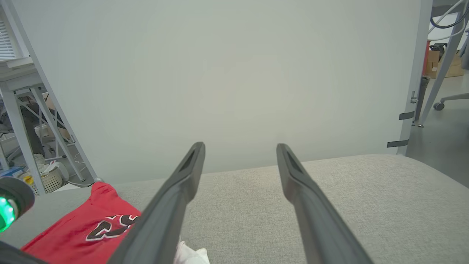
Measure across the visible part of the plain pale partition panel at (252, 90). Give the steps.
Physical span ≈ 111.3 cm
Edges: (53, 90), (407, 90)
Span in pixels = 407 - 53 = 354 px
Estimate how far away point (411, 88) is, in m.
0.479
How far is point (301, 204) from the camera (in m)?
0.072
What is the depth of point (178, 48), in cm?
49.6
